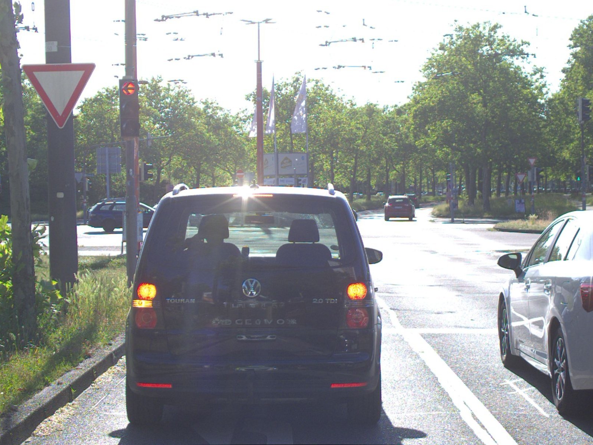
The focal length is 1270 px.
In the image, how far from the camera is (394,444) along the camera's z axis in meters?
8.15

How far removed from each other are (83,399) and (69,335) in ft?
9.83

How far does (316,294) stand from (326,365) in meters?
0.44

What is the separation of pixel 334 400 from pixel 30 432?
191 centimetres

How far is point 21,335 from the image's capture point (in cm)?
1176

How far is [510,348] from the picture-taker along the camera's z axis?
11.9m

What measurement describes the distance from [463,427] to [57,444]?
2717 millimetres

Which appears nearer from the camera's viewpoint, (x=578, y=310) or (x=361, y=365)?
(x=361, y=365)

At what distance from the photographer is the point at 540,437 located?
826cm

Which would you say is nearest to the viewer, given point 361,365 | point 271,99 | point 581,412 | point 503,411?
point 361,365

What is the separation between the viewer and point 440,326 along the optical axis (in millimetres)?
15521

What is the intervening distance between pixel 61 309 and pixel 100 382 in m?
2.42

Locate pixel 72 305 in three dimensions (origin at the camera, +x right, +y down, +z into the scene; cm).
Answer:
(-230, 85, 1306)

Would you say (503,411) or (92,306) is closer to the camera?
(503,411)

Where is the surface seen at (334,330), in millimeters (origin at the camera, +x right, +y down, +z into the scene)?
(241, 669, 7964)

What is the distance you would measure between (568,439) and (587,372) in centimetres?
56

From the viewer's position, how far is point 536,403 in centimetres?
978

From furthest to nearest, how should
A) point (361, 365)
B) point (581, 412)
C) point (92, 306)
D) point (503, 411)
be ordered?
point (92, 306) → point (503, 411) → point (581, 412) → point (361, 365)

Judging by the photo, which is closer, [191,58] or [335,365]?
[335,365]

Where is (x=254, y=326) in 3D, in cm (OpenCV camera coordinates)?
(-26, 65, 798)

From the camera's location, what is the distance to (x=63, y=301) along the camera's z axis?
1275 cm

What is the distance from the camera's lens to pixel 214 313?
25.6 ft

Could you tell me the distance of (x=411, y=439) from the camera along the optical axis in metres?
8.23
